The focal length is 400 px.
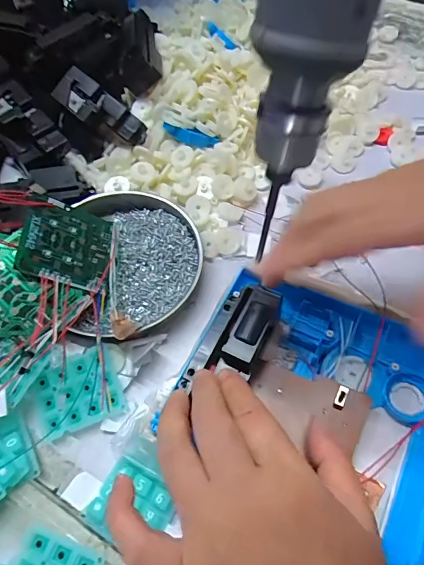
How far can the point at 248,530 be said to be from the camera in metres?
0.167

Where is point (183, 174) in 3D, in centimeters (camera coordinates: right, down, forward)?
(-2.6, -10.1, 37.5)

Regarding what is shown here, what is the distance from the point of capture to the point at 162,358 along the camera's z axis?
12.08 inches

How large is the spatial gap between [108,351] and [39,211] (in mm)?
120

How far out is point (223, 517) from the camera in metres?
0.171

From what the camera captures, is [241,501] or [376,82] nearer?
[241,501]

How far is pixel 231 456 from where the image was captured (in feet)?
0.604

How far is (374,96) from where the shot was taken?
0.437m

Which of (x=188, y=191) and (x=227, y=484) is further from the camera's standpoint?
(x=188, y=191)

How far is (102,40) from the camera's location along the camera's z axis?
41.0 cm

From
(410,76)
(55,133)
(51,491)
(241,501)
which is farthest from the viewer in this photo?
(410,76)

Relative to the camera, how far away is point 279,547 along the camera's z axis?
0.161 meters

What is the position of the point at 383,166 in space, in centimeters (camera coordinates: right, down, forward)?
(17.0, -11.5, 40.0)

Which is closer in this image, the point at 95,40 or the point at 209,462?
the point at 209,462

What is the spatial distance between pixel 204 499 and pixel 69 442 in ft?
0.463

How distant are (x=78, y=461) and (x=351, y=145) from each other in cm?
37.3

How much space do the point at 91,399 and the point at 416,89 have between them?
0.466 metres

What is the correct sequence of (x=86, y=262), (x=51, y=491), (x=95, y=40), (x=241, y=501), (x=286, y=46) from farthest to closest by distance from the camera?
(x=95, y=40), (x=86, y=262), (x=51, y=491), (x=241, y=501), (x=286, y=46)

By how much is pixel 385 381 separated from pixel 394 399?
0.48 inches

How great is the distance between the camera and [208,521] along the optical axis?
0.172 meters

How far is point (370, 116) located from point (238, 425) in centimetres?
36.7

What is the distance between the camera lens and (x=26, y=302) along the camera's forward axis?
285 millimetres

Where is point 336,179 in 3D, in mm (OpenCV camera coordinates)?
(122, -102, 396)
